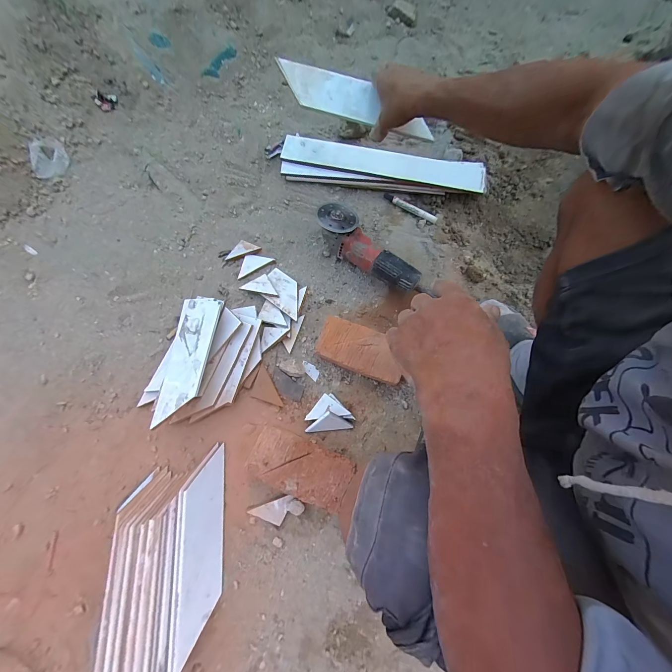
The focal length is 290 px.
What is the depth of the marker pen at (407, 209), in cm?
70.7
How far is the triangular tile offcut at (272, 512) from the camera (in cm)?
52.8
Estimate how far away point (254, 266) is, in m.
0.660
